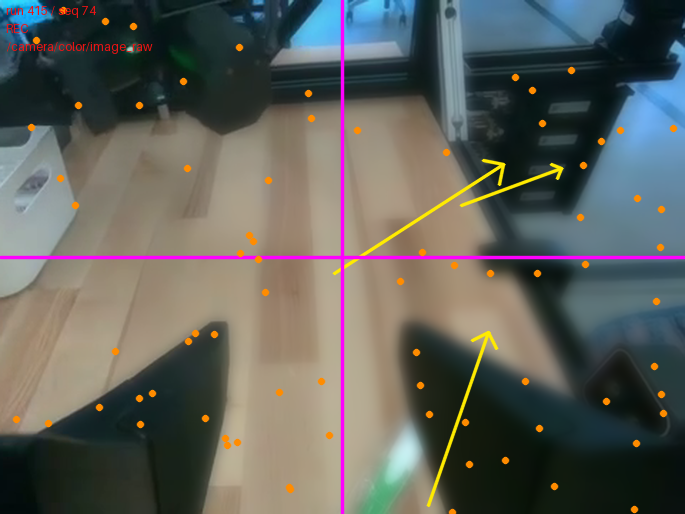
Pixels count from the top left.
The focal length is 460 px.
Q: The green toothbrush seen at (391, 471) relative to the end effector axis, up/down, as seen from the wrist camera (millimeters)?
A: down: 125 mm
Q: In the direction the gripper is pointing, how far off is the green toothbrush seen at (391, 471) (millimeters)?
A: 87 mm
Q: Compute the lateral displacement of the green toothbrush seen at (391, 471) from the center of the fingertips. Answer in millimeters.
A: right: 46 mm
